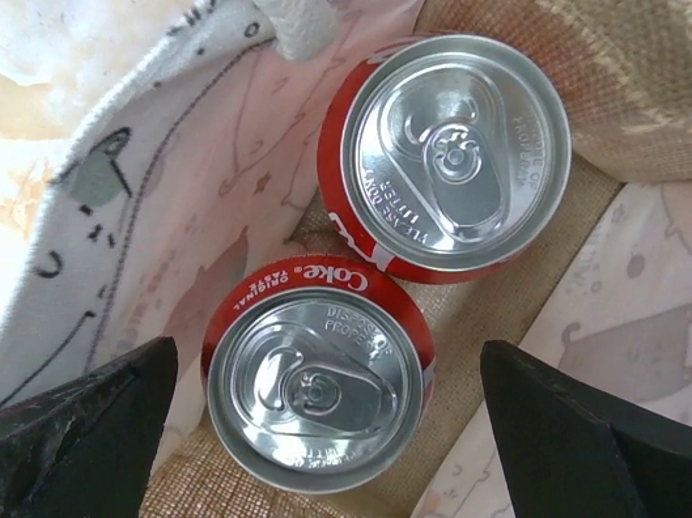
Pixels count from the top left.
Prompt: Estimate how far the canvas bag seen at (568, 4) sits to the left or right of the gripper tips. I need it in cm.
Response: 4.8cm to the right

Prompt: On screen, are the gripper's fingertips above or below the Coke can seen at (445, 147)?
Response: below

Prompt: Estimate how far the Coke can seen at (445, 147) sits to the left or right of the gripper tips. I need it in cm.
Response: 2.7cm to the right

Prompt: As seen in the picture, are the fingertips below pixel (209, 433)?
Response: no

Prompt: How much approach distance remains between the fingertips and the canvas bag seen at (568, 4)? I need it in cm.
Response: 2.4cm

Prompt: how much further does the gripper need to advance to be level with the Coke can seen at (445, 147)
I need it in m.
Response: 0.016m

